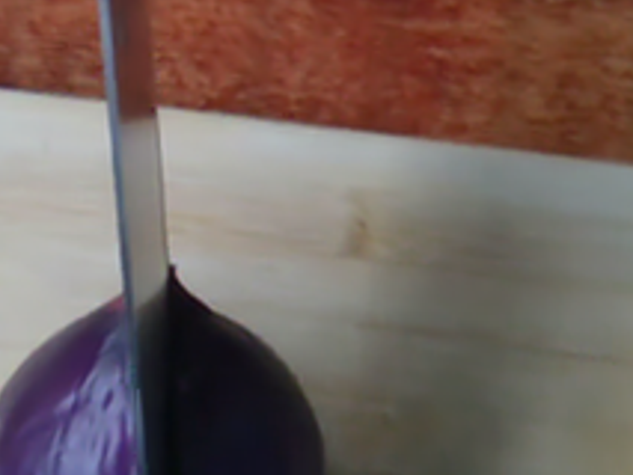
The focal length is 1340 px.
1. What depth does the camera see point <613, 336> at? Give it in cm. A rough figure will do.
39 centimeters.
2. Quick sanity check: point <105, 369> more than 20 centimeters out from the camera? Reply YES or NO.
YES.
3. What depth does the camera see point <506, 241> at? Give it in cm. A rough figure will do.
40 centimeters.
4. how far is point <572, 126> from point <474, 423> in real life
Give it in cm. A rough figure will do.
10 centimeters.
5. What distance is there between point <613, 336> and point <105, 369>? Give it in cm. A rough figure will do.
16 centimeters.
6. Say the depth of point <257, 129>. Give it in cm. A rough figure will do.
40 centimeters.
